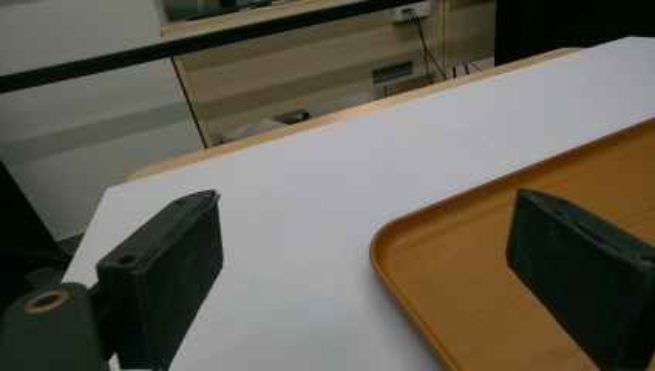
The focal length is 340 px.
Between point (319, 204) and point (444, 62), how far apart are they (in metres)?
1.517

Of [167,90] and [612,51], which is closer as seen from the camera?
[612,51]

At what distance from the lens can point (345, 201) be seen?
0.895ft

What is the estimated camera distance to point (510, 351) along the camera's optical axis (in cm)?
14.6

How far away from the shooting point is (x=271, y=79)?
134.3 cm

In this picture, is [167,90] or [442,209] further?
[167,90]

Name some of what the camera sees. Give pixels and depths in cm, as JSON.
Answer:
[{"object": "wooden tray", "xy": [461, 262], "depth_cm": 19.4}]

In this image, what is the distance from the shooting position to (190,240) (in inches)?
3.01

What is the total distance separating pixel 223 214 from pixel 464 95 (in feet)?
1.119

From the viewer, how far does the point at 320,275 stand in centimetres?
20.7

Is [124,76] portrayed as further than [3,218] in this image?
Yes

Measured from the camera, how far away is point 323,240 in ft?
0.773

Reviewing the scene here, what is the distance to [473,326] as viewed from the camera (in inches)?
6.25

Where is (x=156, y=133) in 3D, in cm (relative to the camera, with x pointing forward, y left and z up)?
(125.9, 64.7, 19.6)

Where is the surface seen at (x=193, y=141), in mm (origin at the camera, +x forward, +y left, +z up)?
(1323, 531, 175)

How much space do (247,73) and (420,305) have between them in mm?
1285

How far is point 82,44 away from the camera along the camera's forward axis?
1.081 metres

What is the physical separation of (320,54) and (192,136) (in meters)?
0.609
